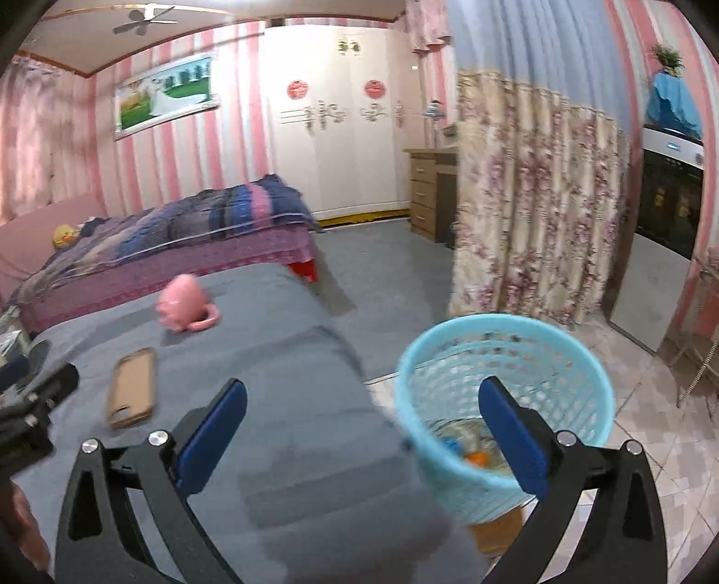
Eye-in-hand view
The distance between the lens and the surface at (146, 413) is 23.1 centimeters.
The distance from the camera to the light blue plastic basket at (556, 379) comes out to 30.4 centimeters.
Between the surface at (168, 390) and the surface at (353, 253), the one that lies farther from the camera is the surface at (353, 253).
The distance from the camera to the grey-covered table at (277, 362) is 31.7 centimeters.
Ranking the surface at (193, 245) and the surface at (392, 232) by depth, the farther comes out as the surface at (392, 232).
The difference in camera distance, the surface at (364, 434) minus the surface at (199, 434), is 16.1 centimeters.
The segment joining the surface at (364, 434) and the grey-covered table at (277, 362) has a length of 14.0 centimeters.
